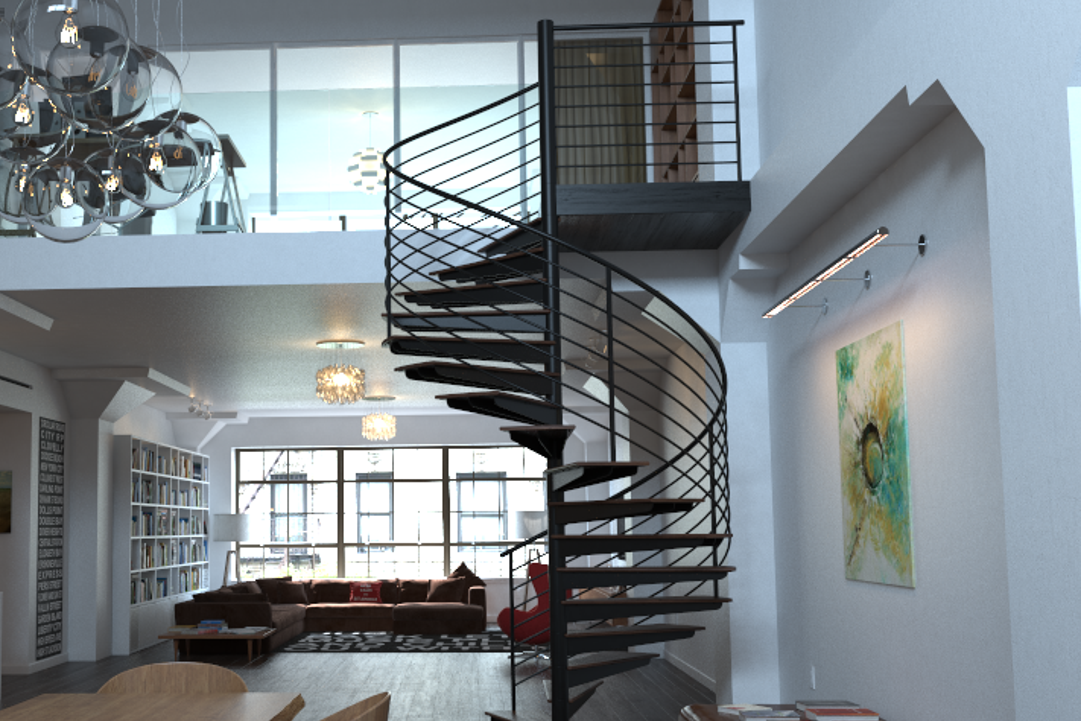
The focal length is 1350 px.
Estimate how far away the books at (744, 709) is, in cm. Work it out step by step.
Edges: (717, 709), (771, 709)
Actual span ~ 26.3 cm
Span in pixels = 771 - 717 = 54 px
Depth = focal length * actual span / span in pixels = 1350 * 26.3 / 54 = 657.5 cm
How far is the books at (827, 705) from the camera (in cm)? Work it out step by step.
Edges: (794, 706), (862, 706)
Actual span ~ 32.5 cm
Span in pixels = 862 - 794 = 68 px
Depth = focal length * actual span / span in pixels = 1350 * 32.5 / 68 = 645.2 cm
